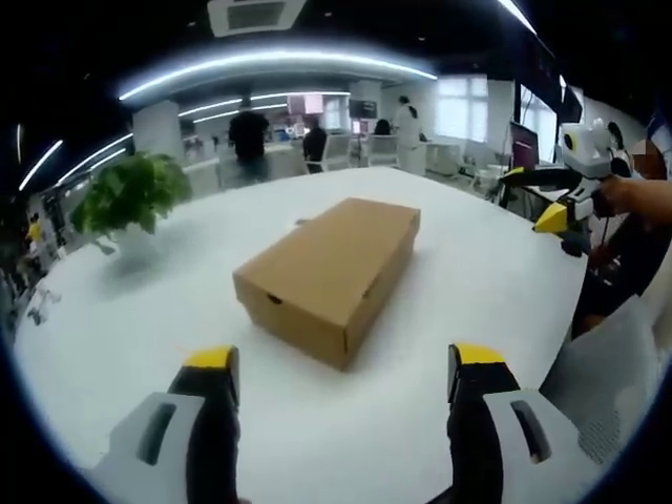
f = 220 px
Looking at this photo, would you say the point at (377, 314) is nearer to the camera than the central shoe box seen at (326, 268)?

No.

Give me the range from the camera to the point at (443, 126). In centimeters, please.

About 430.9 cm.

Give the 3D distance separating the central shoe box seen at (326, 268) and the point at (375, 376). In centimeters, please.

About 13.8 cm.

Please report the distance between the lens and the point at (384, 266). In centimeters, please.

About 25.2 cm.

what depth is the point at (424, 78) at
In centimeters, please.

About 417.0 cm.

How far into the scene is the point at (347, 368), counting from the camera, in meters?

About 0.233 m.

